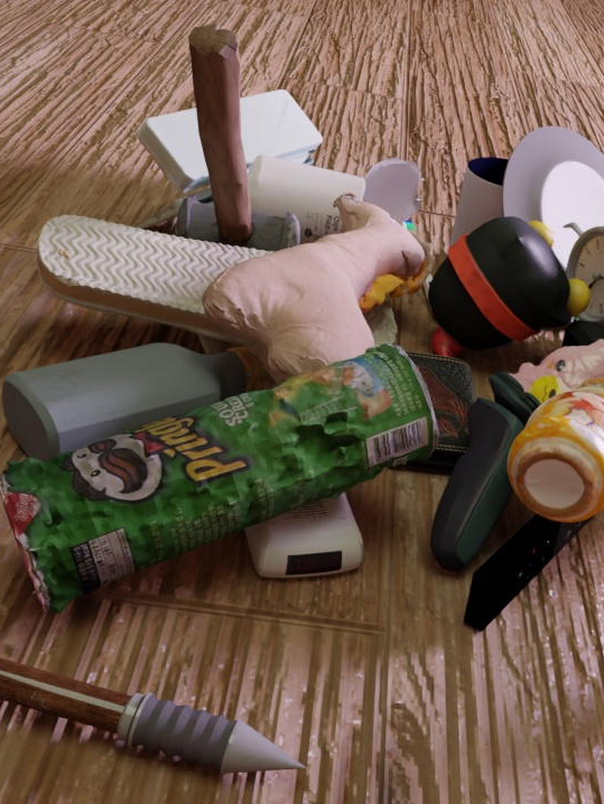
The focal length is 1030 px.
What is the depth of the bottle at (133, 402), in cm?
64.2
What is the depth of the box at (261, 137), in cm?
93.6
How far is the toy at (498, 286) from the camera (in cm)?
79.5
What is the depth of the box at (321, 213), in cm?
90.9
